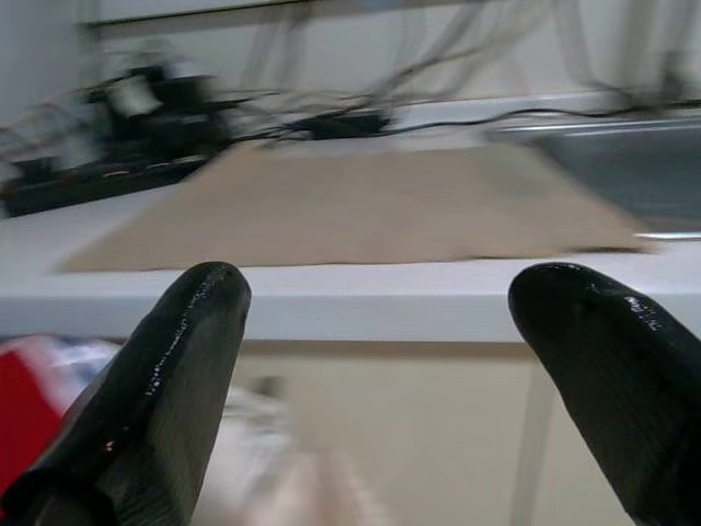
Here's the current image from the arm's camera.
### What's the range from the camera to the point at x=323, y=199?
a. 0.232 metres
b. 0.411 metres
b

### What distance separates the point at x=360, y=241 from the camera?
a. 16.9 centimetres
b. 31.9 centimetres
b

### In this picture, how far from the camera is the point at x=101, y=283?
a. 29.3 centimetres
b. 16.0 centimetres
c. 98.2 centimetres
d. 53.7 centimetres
a

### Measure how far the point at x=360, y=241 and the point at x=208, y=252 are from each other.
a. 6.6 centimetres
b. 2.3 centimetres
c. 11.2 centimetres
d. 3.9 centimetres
c

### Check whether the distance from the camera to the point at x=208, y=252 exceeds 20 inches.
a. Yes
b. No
b

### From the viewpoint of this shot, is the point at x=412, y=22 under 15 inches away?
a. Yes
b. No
b

